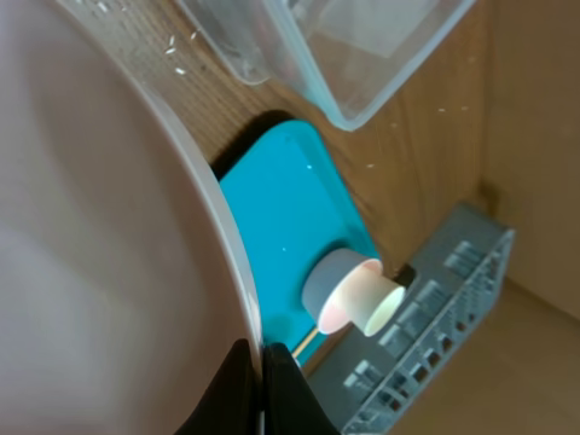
Question: How much farther from the viewer is the point at 498,75 than the point at 274,295?
A) 3.4 centimetres
B) 12.6 centimetres
C) 8.1 centimetres
D) 5.2 centimetres
Answer: C

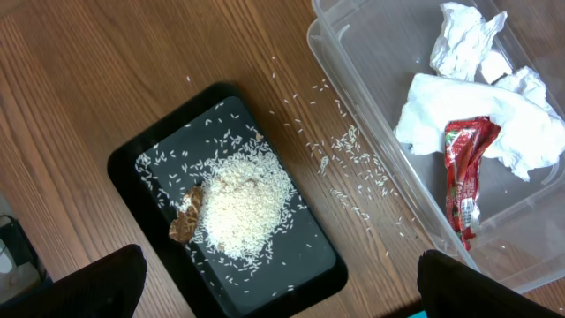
Question: How much farther from the viewer is the point at 103,191 than the point at 502,272?
A) 11.3 centimetres
B) 29.8 centimetres
C) 6.9 centimetres
D) 18.3 centimetres
Answer: A

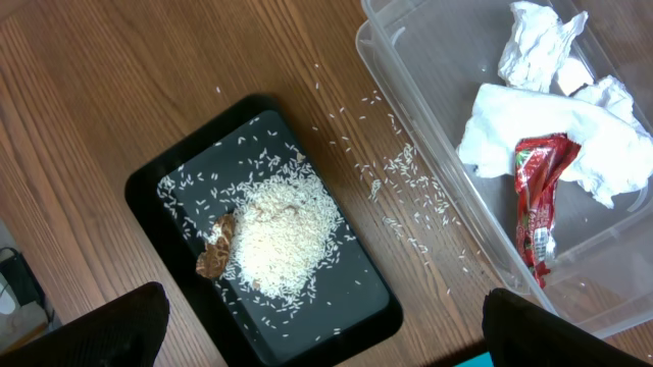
Question: How much farther from the viewer is the point at 130,211 than the point at 488,148?
A) 2.1 centimetres
B) 6.6 centimetres
C) 3.7 centimetres
Answer: B

